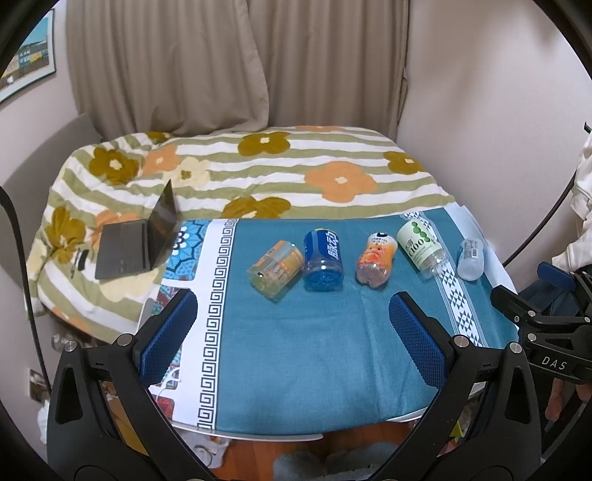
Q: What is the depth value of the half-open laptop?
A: About 65.9cm.
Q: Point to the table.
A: column 313, row 351
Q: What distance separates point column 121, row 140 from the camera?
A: I'd say 101.3cm.
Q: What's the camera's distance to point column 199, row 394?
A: Roughly 23.1cm from the viewpoint.
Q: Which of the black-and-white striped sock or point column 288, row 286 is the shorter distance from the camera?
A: I don't see any black-and-white striped sock in this image.
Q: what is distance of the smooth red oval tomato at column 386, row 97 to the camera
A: I can't tell, because I don't see any smooth red oval tomato.
